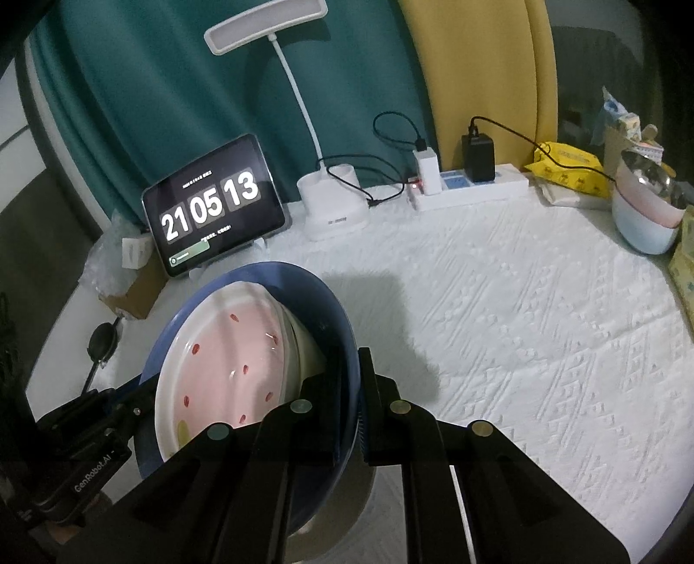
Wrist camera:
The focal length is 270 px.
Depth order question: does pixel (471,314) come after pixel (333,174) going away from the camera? no
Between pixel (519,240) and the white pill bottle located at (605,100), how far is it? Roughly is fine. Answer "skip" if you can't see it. skip
